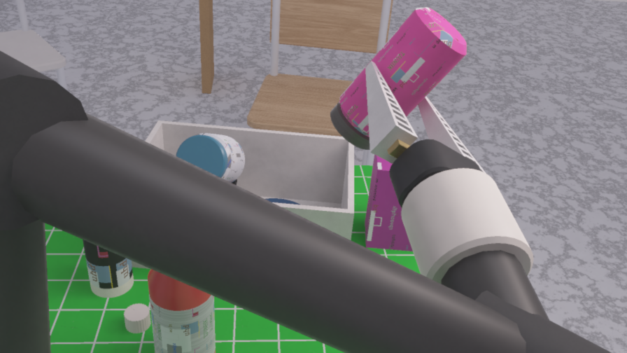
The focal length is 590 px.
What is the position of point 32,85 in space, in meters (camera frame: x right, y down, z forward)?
(-0.112, -0.036, 0.236)

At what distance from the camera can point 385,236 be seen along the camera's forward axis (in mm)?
853

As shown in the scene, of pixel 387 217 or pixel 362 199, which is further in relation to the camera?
pixel 362 199

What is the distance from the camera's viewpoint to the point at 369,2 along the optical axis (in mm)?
2026

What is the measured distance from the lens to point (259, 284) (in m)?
0.269

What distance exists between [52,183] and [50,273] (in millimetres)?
591

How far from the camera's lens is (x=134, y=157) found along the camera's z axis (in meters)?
0.259

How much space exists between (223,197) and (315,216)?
0.469m

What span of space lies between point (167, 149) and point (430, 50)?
53.4 centimetres

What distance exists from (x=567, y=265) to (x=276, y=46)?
1.296 meters

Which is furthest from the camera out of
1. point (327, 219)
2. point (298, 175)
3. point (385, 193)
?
point (298, 175)

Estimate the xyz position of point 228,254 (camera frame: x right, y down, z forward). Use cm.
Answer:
(-3.8, 3.5, 26.3)

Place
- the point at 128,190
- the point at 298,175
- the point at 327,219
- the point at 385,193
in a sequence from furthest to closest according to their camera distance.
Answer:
the point at 298,175 → the point at 385,193 → the point at 327,219 → the point at 128,190

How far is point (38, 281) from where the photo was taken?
0.295 m

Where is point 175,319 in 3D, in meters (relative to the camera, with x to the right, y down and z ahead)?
(-0.138, 0.144, 0.593)

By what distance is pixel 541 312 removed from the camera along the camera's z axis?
0.337 meters

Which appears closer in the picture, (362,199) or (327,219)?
(327,219)

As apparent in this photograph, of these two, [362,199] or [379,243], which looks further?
[362,199]

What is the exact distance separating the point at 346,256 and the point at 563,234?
218.3cm

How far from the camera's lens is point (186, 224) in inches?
10.20

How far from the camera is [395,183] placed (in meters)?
0.434

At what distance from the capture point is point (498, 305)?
1.076 ft

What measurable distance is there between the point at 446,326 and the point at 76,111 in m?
0.200
